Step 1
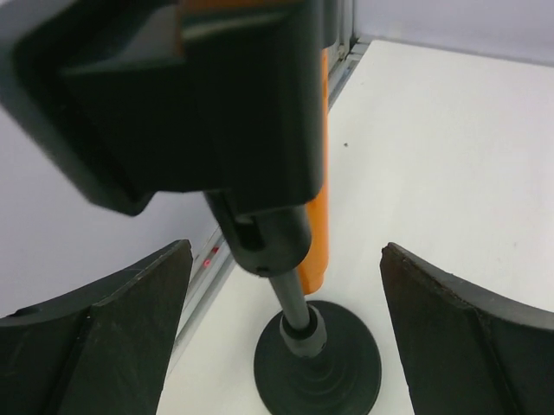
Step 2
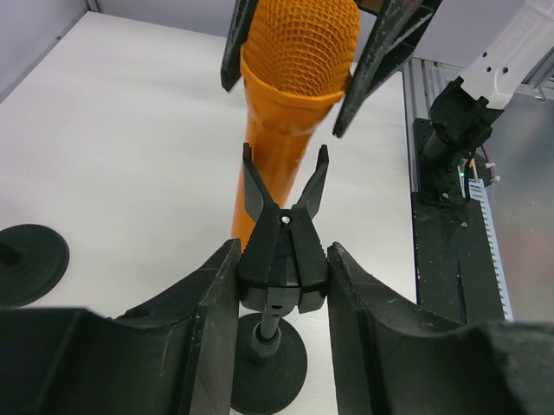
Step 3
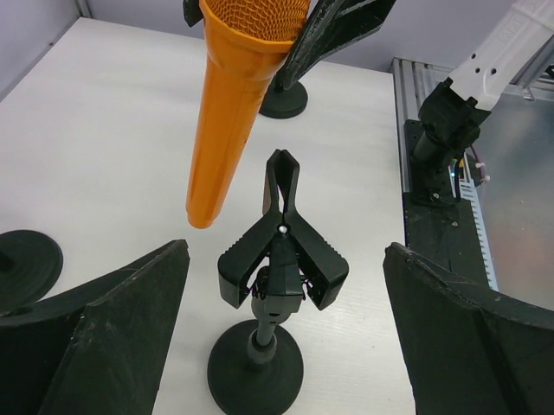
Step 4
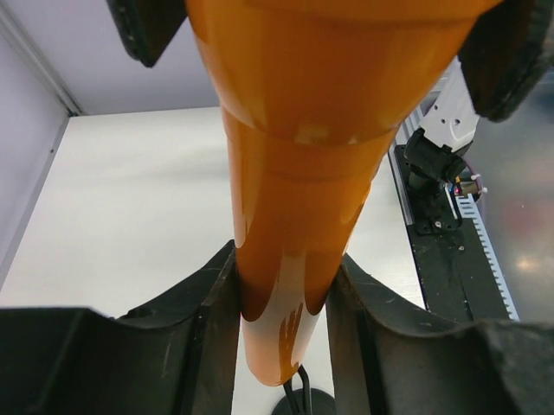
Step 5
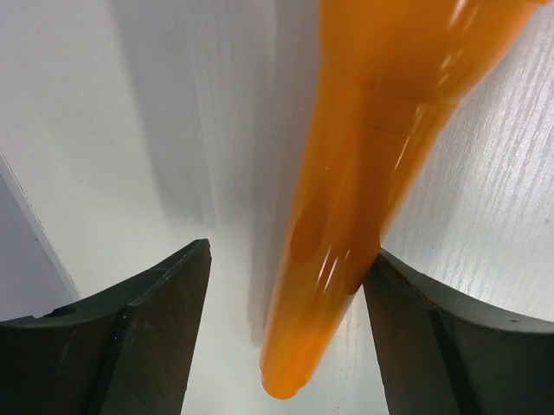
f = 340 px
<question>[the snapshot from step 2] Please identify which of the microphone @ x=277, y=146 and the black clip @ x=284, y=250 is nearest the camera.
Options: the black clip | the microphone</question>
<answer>the black clip</answer>
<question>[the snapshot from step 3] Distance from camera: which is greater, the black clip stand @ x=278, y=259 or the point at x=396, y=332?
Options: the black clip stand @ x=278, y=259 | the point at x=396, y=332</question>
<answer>the point at x=396, y=332</answer>
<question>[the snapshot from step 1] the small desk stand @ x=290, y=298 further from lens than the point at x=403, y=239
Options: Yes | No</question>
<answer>No</answer>
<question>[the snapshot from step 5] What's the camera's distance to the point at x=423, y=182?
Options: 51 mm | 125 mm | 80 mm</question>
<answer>125 mm</answer>
